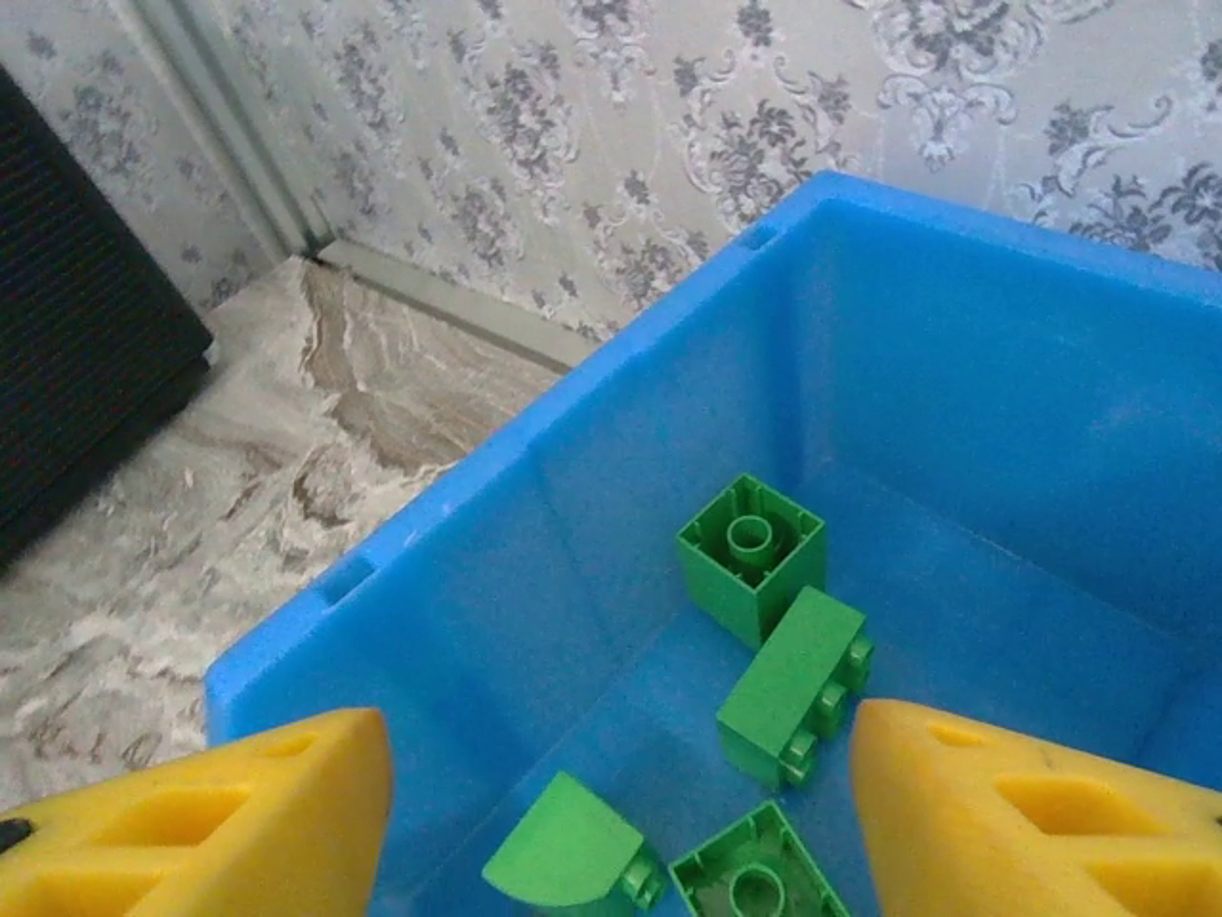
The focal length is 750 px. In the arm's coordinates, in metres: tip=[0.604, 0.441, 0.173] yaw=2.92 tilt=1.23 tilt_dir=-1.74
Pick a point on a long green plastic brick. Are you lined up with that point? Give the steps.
Long green plastic brick: pixel (787, 702)
Going straight down, the gripper lands: below the image
Gap right in the image: about 0.027 m
Gap up in the image: about 0.051 m
Image right, in the arm's axes = (cos(yaw), sin(yaw)) = (cos(2.92), sin(2.92)) = (-0.976, 0.220)
Image up, in the arm's axes = (-sin(yaw), cos(yaw)) = (-0.220, -0.976)
Move = gap right * image right + gap up * image up = 0.027 * (-0.976, 0.220) + 0.051 * (-0.220, -0.976) = (-0.038, -0.044) m
Target = tip + move = (0.604, 0.441) + (-0.038, -0.044) = (0.566, 0.397) m
Length of the move = sqrt((-0.038)^2 + (-0.044)^2) = 0.058 m
Lined up (within 0.02 m)? 0.058 >= 0.02, so no
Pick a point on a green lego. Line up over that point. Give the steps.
Green lego: pixel (753, 545)
Going straight down, the gripper lands: below the image
Gap right in the image: about 0.026 m
Gap up in the image: about 0.100 m
Image right, in the arm's axes = (cos(yaw), sin(yaw)) = (cos(2.92), sin(2.92)) = (-0.976, 0.220)
Image up, in the arm's axes = (-sin(yaw), cos(yaw)) = (-0.220, -0.976)
Move = gap right * image right + gap up * image up = 0.026 * (-0.976, 0.220) + 0.100 * (-0.220, -0.976) = (-0.047, -0.092) m
Target = tip + move = (0.604, 0.441) + (-0.047, -0.092) = (0.557, 0.349) m
Length of the move = sqrt((-0.047)^2 + (-0.092)^2) = 0.103 m
Lined up before the move (within 0.02 m)? 0.103 >= 0.02, so no
